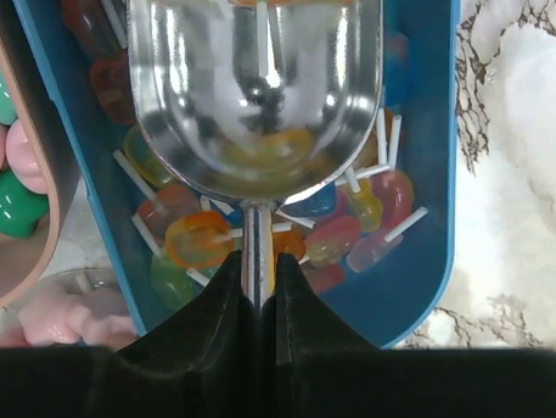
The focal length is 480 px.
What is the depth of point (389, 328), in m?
0.170
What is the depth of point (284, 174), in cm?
11.4
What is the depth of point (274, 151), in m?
0.113
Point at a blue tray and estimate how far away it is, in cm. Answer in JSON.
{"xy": [386, 300], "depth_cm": 17.5}
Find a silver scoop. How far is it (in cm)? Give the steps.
Position in the image: (257, 99)
Opposite edges: (138, 118), (374, 118)
Size in pixels = 374 - 138 = 236 px
True size ≈ 5.6 cm
Distance = focal length * true size / size in pixels = 480 * 5.6 / 236 = 11.4 cm
